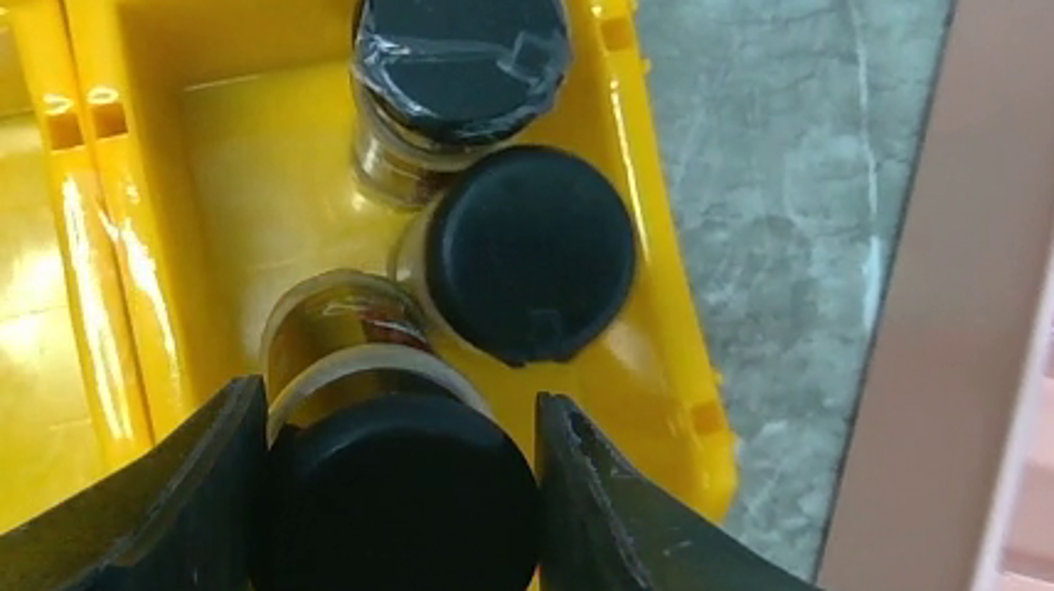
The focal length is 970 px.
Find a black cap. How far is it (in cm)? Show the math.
Pixel: (395, 538)
Edges: (254, 534), (538, 534)
Span in pixels = 538 - 254 = 284 px
Actual span ≈ 3.8 cm
Distance from the camera = focal length × actual span / span in pixels = 970 × 3.8 / 284 = 13.0 cm
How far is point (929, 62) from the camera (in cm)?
30.8
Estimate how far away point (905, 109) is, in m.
0.307
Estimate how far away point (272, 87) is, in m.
0.279
